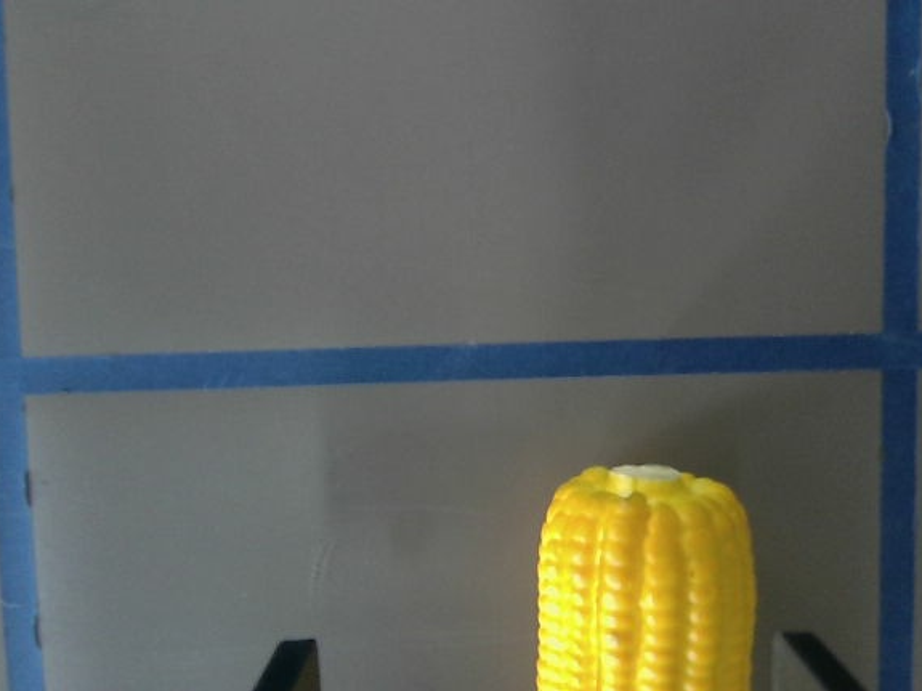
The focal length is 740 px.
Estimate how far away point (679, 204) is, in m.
0.197
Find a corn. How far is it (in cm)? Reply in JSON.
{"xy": [647, 581], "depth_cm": 16.3}
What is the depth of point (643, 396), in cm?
20.1
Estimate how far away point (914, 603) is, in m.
0.207
